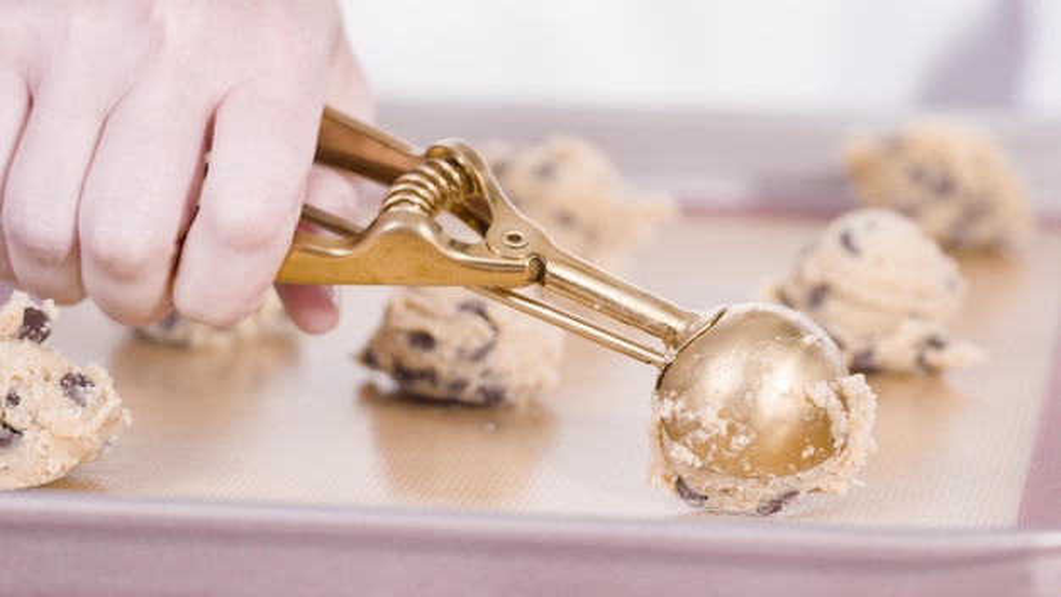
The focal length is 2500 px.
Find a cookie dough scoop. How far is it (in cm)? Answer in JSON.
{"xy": [711, 360], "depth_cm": 47.2}
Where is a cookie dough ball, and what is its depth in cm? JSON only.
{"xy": [733, 450], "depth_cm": 46.8}
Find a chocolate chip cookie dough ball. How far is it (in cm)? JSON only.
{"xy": [880, 294], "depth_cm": 58.4}
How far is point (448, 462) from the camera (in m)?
0.508
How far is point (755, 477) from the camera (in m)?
0.469
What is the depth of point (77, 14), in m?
0.489
